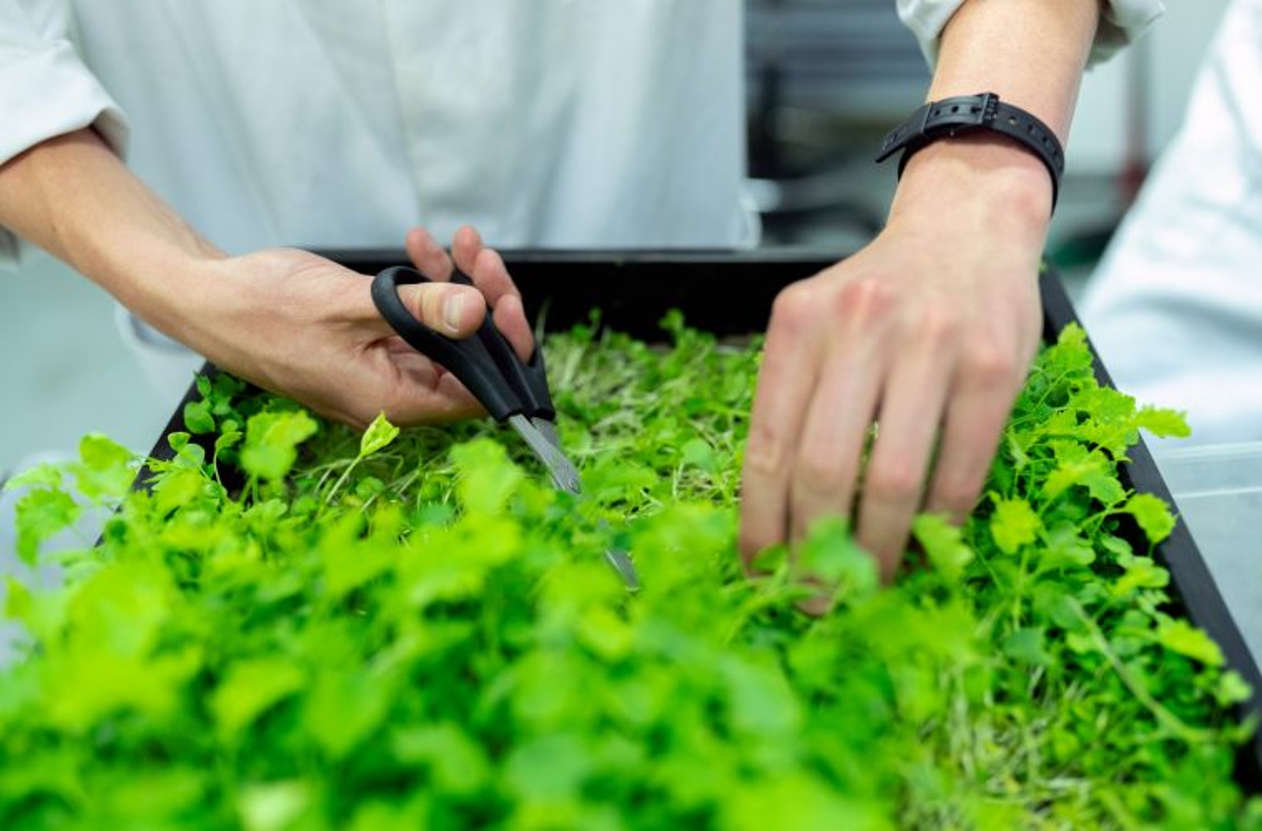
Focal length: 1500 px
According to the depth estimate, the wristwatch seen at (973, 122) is 61.6 cm from the camera.
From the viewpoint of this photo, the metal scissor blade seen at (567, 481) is 62.7 cm away.
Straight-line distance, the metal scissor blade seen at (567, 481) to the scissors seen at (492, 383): 5.2 cm.
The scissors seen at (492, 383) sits 63.4 cm from the camera.
